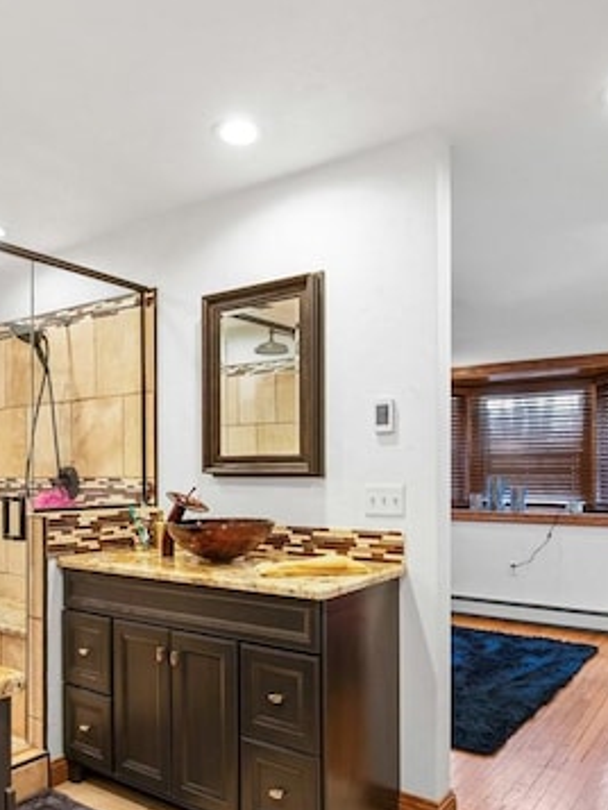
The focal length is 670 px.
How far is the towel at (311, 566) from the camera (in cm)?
229.3
